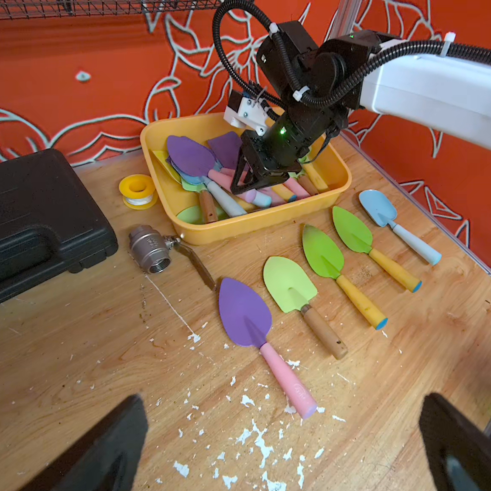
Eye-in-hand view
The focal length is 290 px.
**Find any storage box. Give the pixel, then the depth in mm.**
(266, 222), 495 millimetres

